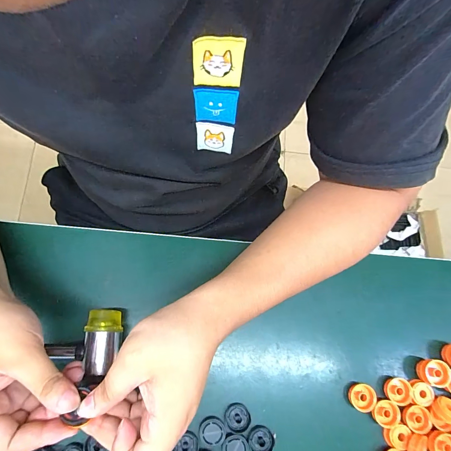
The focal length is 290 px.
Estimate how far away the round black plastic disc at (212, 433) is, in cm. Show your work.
Edge pixels: (212, 416), (212, 446)
Real size: about 2.9 cm
Size in pixels = 446 - 416 = 30 px
Depth = focal length * real size / size in pixels = 290 * 2.9 / 30 = 28.0 cm
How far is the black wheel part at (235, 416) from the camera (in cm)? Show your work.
Edge pixels: (237, 402), (237, 433)
Real size: about 3.0 cm
Size in pixels = 433 - 402 = 31 px
Depth = focal length * real size / size in pixels = 290 * 3.0 / 31 = 28.1 cm
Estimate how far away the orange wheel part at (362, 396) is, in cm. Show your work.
Edge pixels: (362, 383), (362, 413)
Real size: about 3.0 cm
Size in pixels = 413 - 383 = 30 px
Depth = focal length * real size / size in pixels = 290 * 3.0 / 30 = 29.0 cm
